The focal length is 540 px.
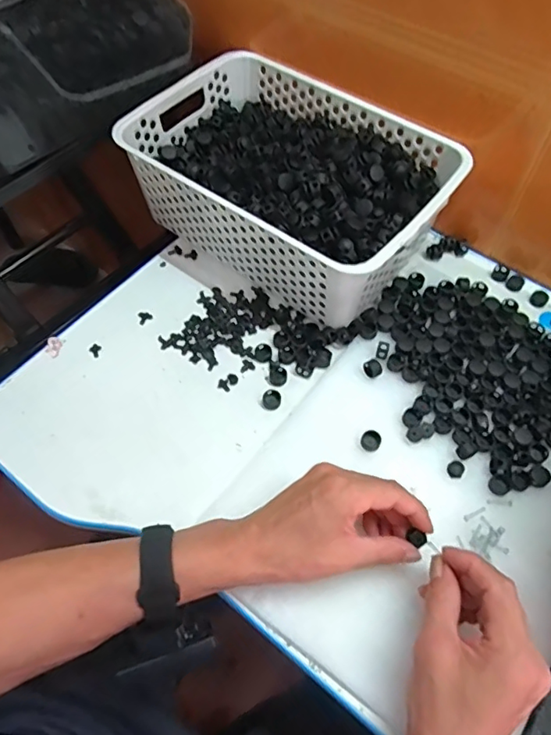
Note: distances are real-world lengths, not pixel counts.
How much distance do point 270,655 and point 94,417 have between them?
2.303ft

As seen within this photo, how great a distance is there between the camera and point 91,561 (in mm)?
363

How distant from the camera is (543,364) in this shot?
502 millimetres

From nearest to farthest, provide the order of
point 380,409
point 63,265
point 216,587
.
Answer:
point 216,587 < point 380,409 < point 63,265

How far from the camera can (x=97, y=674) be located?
456 mm

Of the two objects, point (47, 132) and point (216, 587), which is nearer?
point (216, 587)

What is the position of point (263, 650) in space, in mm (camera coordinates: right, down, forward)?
(-22, 518, 982)

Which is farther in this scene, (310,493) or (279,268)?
(279,268)

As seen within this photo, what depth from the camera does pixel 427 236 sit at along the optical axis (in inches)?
23.52

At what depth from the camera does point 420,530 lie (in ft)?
1.288

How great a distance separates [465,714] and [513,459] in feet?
0.684

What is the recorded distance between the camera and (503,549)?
419mm

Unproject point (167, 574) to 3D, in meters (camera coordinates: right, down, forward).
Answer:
(-0.072, 0.138, 0.358)

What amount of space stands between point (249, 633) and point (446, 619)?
2.399ft

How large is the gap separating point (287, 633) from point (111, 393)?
26.2 cm

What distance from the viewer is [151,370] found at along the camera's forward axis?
1.702 ft

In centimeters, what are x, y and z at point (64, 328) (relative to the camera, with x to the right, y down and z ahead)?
(-21.3, -3.9, 54.0)

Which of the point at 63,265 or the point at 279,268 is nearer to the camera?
the point at 279,268

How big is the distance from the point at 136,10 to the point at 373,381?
41.4 centimetres

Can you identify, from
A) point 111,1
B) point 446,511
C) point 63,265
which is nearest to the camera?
point 446,511

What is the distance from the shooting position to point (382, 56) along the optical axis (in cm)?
63.1

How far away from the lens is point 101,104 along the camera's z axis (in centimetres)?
54.9

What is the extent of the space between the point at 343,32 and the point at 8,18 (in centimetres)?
35.1
